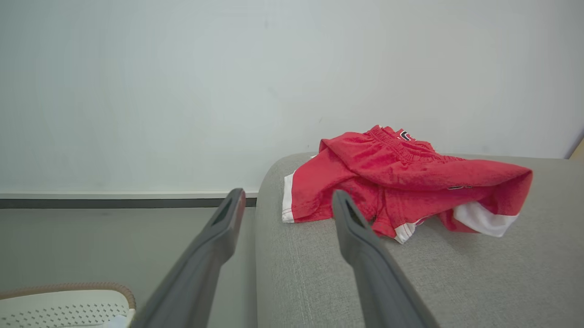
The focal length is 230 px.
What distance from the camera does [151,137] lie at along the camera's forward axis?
67.0 cm

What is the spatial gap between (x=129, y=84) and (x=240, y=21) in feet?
1.12

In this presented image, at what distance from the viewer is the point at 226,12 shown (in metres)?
0.54

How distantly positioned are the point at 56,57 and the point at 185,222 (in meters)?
0.56

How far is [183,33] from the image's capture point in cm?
54.6

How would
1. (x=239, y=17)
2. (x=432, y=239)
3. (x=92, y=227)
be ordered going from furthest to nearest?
(x=92, y=227)
(x=239, y=17)
(x=432, y=239)

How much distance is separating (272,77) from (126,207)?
67.1 centimetres

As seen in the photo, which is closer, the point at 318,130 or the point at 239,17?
the point at 239,17

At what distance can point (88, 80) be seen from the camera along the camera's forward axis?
22.36 inches

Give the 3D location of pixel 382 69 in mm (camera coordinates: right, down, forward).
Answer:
(273, -334, 651)

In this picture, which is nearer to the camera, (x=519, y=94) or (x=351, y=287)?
(x=351, y=287)

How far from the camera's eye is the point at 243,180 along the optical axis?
2.593 feet

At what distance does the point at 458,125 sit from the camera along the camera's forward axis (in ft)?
2.57

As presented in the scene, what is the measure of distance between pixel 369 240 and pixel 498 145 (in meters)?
1.14

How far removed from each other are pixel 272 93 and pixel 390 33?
368 millimetres

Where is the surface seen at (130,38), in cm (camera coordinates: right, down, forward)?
(-39.8, -35.7, 53.6)

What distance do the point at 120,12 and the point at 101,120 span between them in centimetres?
29.4

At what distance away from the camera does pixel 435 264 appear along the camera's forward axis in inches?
9.41

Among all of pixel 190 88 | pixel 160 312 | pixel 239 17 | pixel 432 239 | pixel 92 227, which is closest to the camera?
pixel 160 312

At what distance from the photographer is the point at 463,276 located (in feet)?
0.74

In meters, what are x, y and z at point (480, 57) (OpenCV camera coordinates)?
(0.596, -0.391, 0.664)

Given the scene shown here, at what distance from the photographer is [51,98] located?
57.4cm

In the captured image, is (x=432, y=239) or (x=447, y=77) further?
(x=447, y=77)
